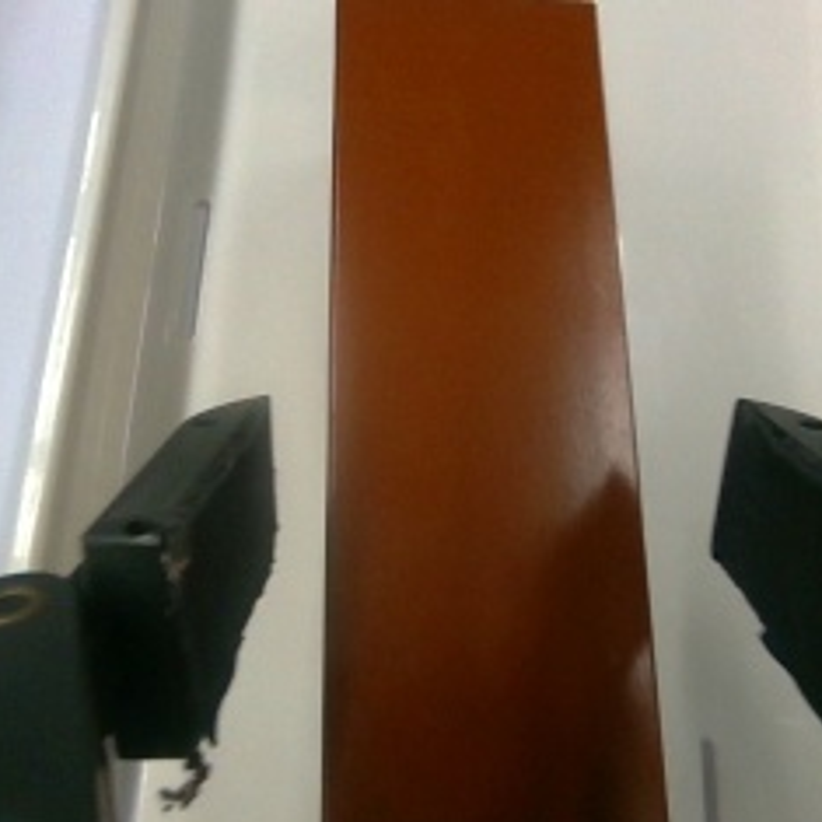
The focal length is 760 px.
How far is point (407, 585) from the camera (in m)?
0.109
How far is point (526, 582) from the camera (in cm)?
11.1
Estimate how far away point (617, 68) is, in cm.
20.5
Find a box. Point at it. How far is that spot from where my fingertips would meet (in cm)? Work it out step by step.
Where the fingertips would meet: pixel (482, 463), depth: about 11.2 cm
Box: pixel (477, 435), depth: about 11.5 cm
Forward = object depth - fingertip depth = 11.5 - 11.2 = 0.3 cm
Right of the fingertips: about 0.0 cm
Down from the fingertips: about -0.4 cm
Total distance = sqrt(forward^2 + right^2 + down^2) = sqrt(0.3^2 + 0.0^2 + (-0.4)^2) = 0.5 cm
